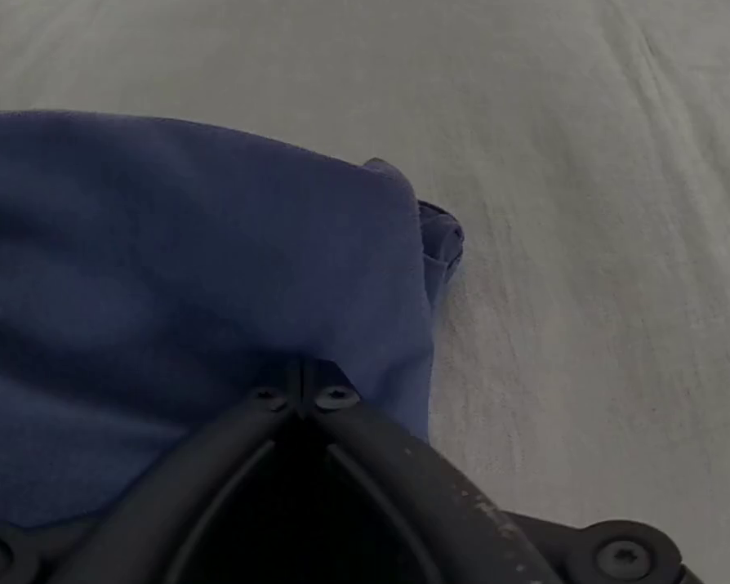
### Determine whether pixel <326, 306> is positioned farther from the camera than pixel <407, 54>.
no

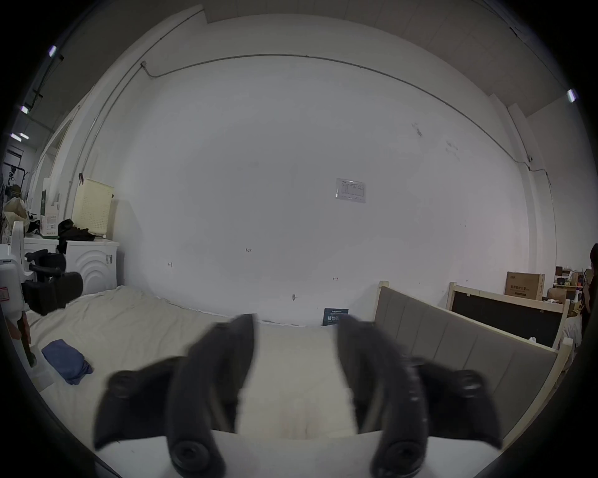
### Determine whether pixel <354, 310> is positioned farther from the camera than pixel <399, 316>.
yes

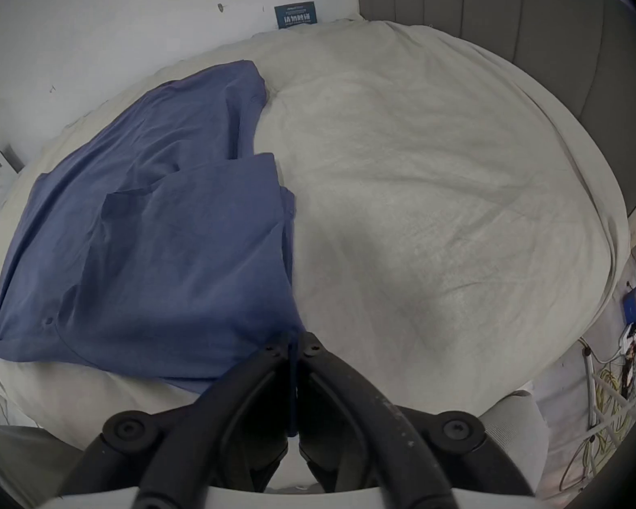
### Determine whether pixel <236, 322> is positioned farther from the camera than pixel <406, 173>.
no

